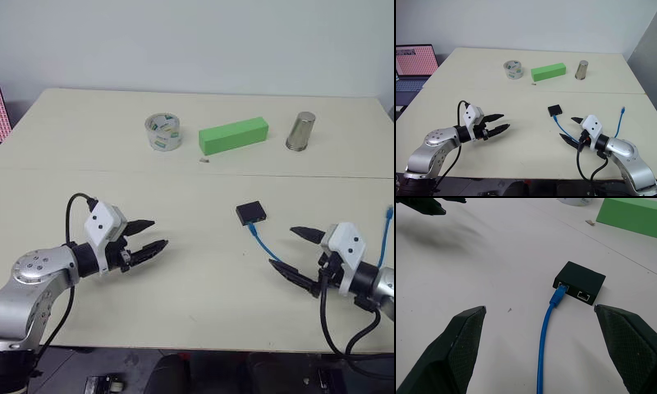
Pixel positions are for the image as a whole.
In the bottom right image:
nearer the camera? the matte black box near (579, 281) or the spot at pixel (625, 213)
The matte black box near (579, 281).

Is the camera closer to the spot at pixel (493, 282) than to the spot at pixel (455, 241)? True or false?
True.

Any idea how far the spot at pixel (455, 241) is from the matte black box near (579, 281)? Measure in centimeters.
21.2 cm.

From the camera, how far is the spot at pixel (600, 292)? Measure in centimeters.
21.2 cm.

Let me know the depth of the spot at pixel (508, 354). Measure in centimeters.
14.5 cm.

